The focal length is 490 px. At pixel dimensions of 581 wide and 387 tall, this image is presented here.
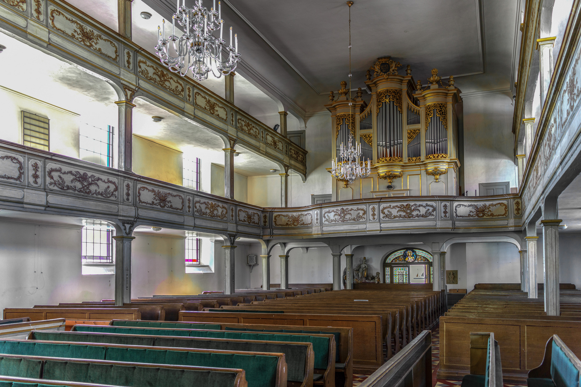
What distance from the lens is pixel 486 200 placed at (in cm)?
1517

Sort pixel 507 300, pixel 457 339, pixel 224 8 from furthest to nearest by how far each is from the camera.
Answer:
1. pixel 224 8
2. pixel 507 300
3. pixel 457 339

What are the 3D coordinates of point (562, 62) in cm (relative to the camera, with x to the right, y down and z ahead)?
(287, -139, 517)

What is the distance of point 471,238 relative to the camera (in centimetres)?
1602

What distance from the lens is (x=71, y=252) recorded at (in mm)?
14320

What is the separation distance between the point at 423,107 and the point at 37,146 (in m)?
12.4

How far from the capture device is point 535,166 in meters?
9.30

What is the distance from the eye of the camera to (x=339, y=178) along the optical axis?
57.3ft

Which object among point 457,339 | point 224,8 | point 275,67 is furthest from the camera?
point 275,67

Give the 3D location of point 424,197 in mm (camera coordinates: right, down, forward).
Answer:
(4160, 128, 15203)

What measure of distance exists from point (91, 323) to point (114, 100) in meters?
6.88

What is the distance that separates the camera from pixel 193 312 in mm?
8391

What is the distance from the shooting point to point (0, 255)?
12.1 m

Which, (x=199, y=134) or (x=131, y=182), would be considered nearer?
(x=131, y=182)

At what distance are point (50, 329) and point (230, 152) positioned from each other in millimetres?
9666

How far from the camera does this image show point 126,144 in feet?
36.7

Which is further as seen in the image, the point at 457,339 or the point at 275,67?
the point at 275,67

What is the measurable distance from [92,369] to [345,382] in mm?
3067

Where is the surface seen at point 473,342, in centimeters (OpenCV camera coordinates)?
(184, 150, 491)

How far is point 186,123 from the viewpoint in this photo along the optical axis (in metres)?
14.9

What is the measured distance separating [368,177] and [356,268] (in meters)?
4.71

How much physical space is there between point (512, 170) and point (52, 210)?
15.8 meters
